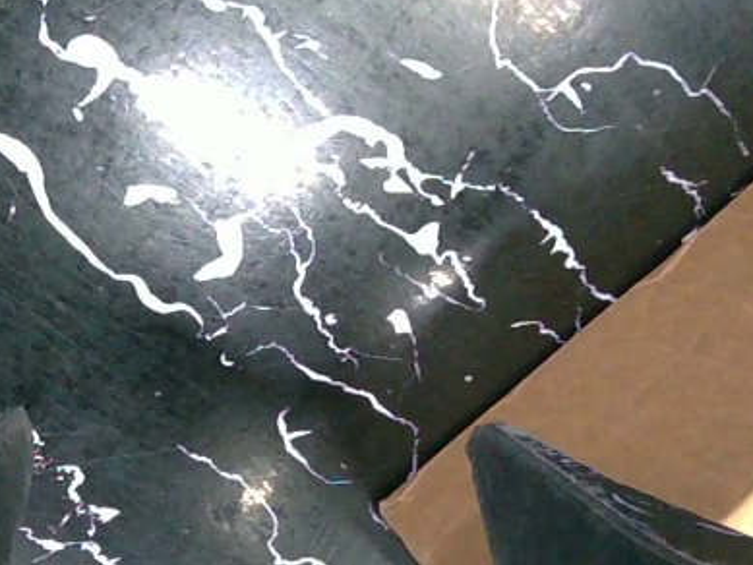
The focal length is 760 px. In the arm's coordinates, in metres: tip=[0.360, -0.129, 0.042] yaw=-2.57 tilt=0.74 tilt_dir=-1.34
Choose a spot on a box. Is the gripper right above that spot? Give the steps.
Box: at (721, 391)
Where the gripper would land: (220, 399)
Error right in the picture ≈ 0.094 m
Error up in the picture ≈ 0.009 m
Picture right, in the arm's axes = (cos(yaw), sin(yaw)) = (cos(-2.57), sin(-2.57)) = (-0.841, -0.541)
Picture up, in the arm's axes = (-sin(yaw), cos(yaw)) = (0.541, -0.841)
Move = error right * picture right + error up * picture up = 0.094 * (-0.841, -0.541) + 0.009 * (0.541, -0.841) = (-0.074, -0.058) m
New position = tip + move = (0.360, -0.129) + (-0.074, -0.058) = (0.286, -0.187) m
Length of the move = sqrt((-0.074)^2 + (-0.058)^2) = 0.094 m
Lined up (within 0.02 m)? 0.094 >= 0.02, so no
